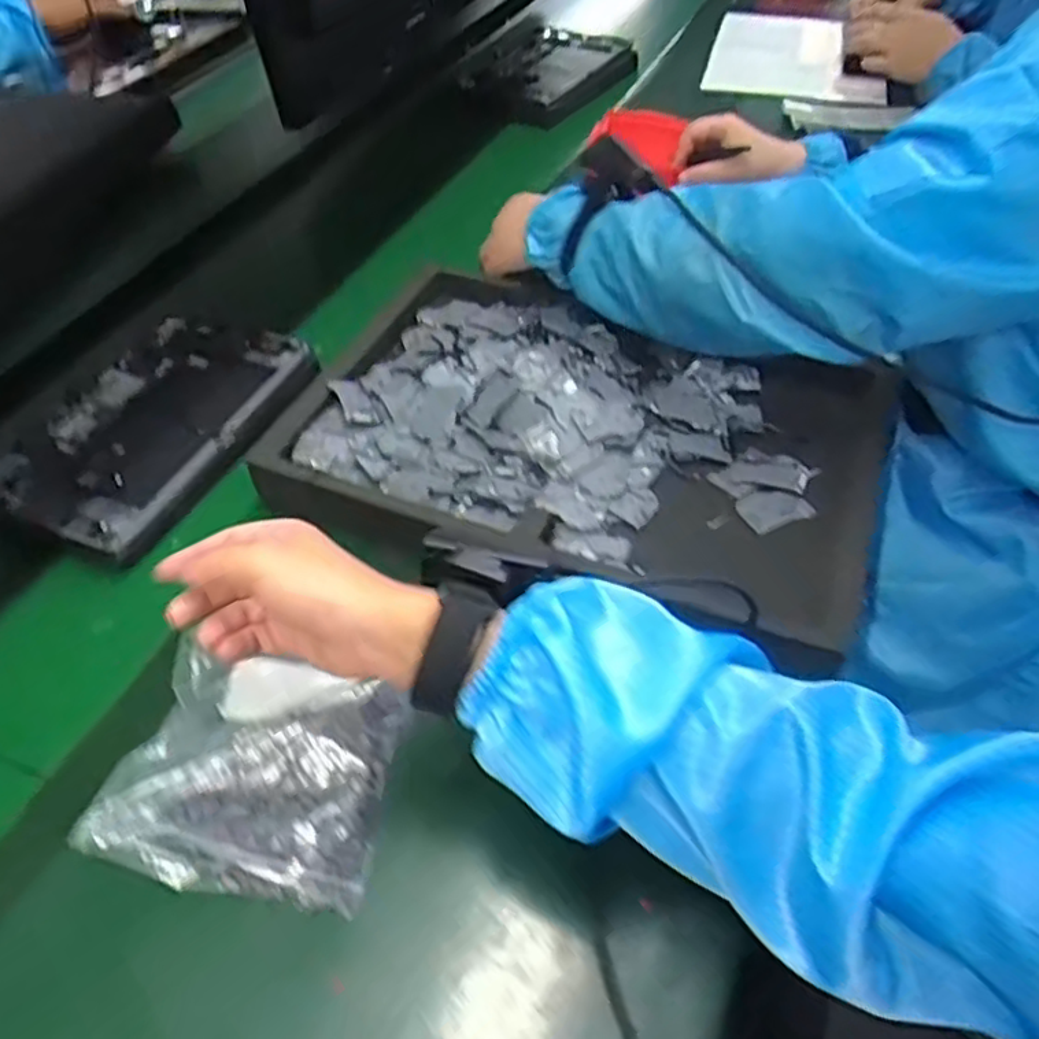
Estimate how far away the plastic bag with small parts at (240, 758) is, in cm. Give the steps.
Endpoints: (76, 822), (362, 899)
Physical size ≈ 16.8 cm
Size in the image = √((362 - 76)² + (899 - 822)²) = 296 px
Focal length ≈ 810 px
Depth = focal length · physical size / size in the image = 810 · 16.8 / 296 = 46.0 cm
